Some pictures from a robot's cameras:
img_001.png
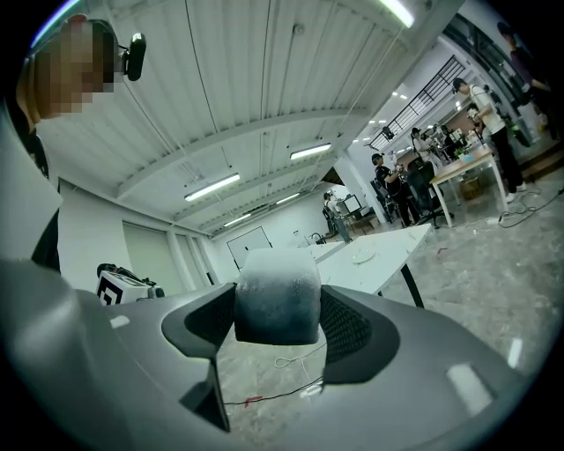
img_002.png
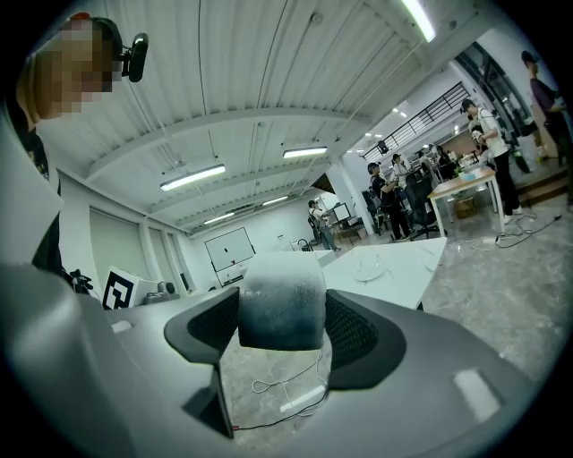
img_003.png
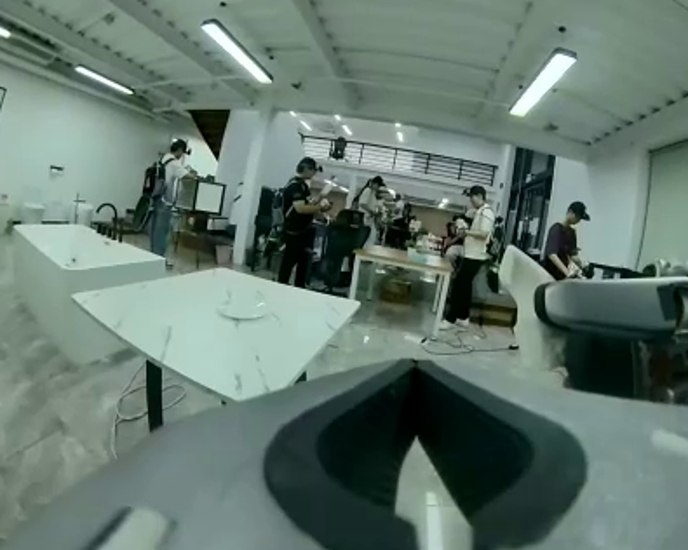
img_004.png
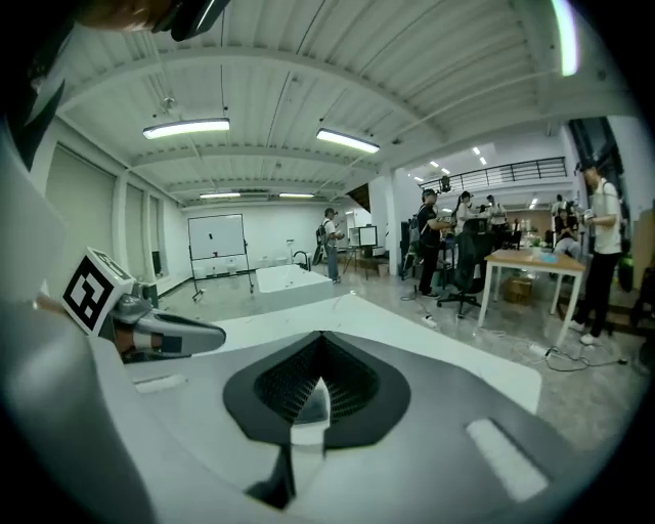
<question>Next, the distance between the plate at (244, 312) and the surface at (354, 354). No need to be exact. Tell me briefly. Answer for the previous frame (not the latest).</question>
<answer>I'd say 153 cm.</answer>
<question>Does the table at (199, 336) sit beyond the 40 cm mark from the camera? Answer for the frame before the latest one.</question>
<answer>yes</answer>
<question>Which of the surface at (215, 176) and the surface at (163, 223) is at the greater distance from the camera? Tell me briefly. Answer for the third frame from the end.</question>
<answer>It would be the surface at (163, 223).</answer>
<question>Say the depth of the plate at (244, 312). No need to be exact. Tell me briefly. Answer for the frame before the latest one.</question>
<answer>It's about 83 cm away.</answer>
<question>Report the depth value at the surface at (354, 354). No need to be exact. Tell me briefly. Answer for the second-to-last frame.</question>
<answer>That's 221 cm.</answer>
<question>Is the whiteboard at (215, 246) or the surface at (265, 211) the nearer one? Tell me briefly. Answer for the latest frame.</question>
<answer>The whiteboard at (215, 246).</answer>
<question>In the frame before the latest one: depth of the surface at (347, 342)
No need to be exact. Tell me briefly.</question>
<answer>Somewhere near 239 cm.</answer>
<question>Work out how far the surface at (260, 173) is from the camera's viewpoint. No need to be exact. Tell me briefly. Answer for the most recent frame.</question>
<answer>Approximately 363 cm.</answer>
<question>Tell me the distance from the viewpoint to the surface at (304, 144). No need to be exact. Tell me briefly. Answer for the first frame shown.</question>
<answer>Maybe 315 cm.</answer>
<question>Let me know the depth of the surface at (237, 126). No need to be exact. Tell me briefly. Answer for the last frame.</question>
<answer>The camera is 178 cm from the surface at (237, 126).</answer>
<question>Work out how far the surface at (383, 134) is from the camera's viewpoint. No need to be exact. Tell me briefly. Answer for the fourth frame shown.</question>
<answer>It's about 234 cm away.</answer>
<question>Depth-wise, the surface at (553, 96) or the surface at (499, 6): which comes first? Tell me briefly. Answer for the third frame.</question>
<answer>The surface at (499, 6).</answer>
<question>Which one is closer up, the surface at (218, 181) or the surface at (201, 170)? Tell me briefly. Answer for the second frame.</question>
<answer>The surface at (201, 170), by the look of it.</answer>
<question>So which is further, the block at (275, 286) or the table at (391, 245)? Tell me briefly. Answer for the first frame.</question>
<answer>Farther: the table</answer>
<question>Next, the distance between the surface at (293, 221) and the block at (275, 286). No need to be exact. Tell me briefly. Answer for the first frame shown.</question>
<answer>My estimate is 492 cm.</answer>
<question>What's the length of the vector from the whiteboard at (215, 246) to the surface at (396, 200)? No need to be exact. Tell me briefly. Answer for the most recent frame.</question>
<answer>The distance is about 435 cm.</answer>
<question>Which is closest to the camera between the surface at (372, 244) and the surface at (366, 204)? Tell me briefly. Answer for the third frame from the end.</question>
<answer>the surface at (372, 244)</answer>
